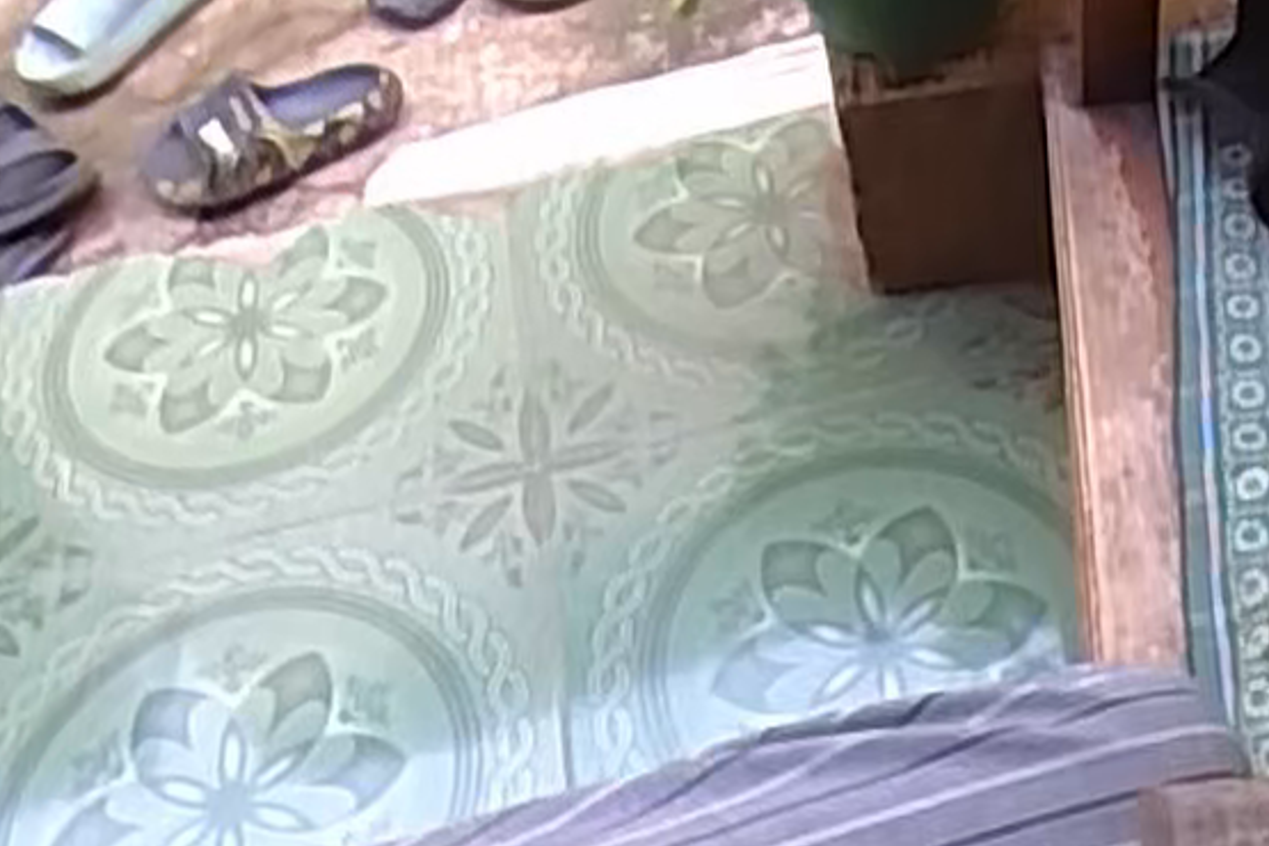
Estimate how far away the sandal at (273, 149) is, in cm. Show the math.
Opposite edges: (148, 191), (390, 69)
True size ≈ 24.6 cm
Size in pixels = √((390 - 148)² + (191 - 69)²) = 271 px
Focal length ≈ 1810 px
Depth = focal length × true size / size in pixels = 1810 × 24.6 / 271 = 164.3 cm
